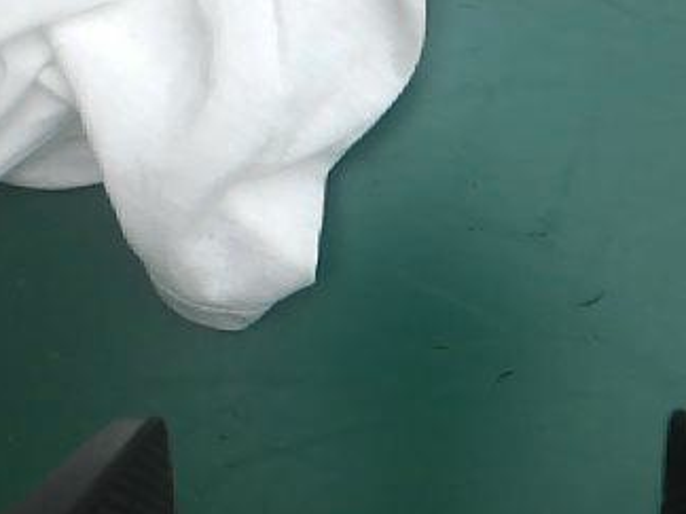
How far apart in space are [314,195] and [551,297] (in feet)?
0.241

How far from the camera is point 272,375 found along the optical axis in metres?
0.297

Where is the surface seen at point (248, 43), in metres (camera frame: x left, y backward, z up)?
(0.023, -0.255, 0.052)

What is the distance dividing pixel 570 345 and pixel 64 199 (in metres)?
0.148

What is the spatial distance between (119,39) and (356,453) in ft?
0.425

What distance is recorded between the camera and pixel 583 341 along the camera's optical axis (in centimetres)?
29.1

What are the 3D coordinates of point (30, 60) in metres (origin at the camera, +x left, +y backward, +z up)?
(0.080, -0.271, 0.051)

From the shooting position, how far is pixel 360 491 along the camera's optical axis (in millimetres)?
296

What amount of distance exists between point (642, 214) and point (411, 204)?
6.5 cm

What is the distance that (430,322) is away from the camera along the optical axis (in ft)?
0.964

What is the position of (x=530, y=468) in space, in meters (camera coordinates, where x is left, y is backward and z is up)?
(-0.052, -0.293, -0.059)

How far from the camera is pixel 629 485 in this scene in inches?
11.48

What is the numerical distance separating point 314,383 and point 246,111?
8.3 cm

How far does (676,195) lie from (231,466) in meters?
0.146

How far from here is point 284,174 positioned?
10.64 inches

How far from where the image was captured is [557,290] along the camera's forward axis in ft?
0.956

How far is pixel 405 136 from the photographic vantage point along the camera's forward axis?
0.960 feet

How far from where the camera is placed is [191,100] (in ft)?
0.871
